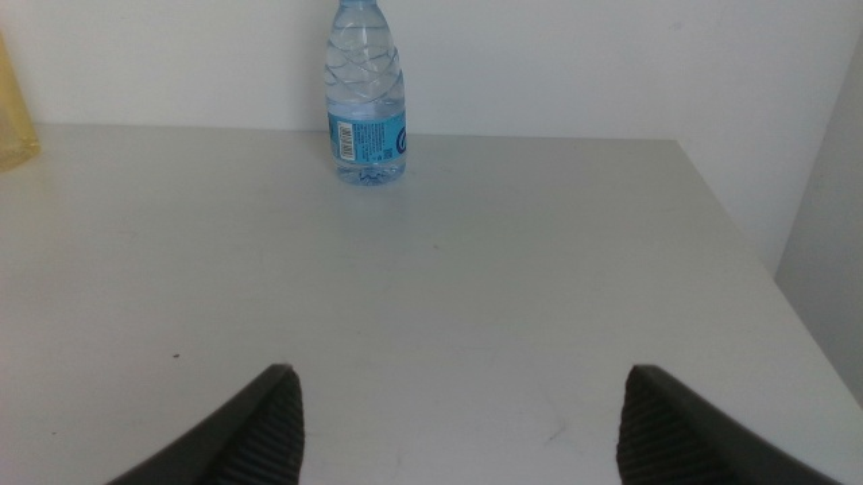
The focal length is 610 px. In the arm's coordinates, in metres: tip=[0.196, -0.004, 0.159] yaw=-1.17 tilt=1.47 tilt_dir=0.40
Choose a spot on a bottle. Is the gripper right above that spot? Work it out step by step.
Bottle: at (364, 80)
Going straight down, the gripper lands: below the image
Offset right in the image ≈ -0.059 m
Offset up in the image ≈ 0.404 m
Image right, in the arm's axes = (cos(yaw), sin(yaw)) = (cos(-1.17), sin(-1.17)) = (0.390, -0.921)
Image up, in the arm's axes = (-sin(yaw), cos(yaw)) = (0.921, 0.390)
Move = offset right × image right + offset up × image up = -0.059 × (0.390, -0.921) + 0.404 × (0.921, 0.390) = (0.349, 0.212) m
Target = tip + move = (0.196, -0.004) + (0.349, 0.212) = (0.545, 0.208) m
Length of the move = √(0.349² + 0.212²) = 0.408 m
Lined up (within 0.02 m)? 0.408 ≥ 0.02, so no
